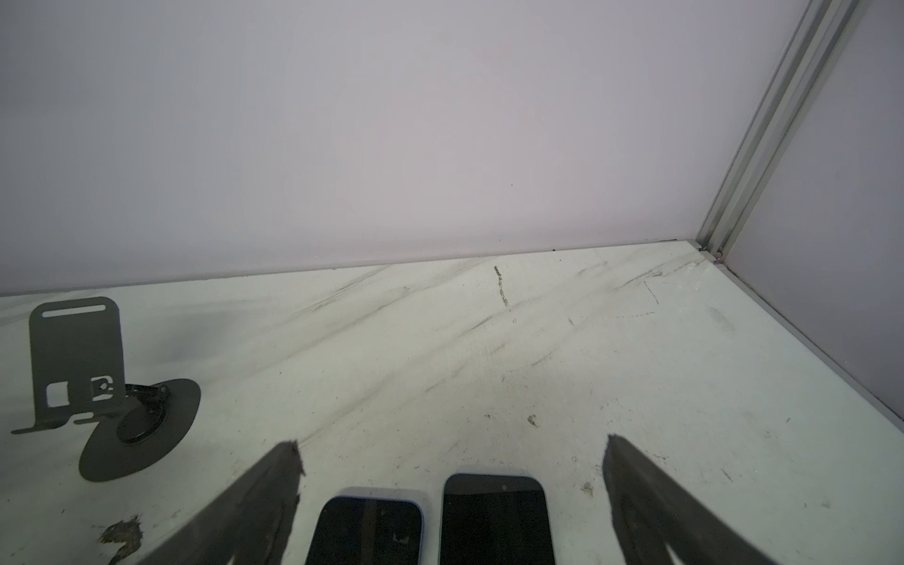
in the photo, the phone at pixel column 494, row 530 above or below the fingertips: below
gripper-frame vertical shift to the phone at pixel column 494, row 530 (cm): down: 14
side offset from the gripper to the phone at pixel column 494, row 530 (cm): right: 3
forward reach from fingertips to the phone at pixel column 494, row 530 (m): 0.05
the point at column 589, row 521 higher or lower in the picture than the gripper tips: lower
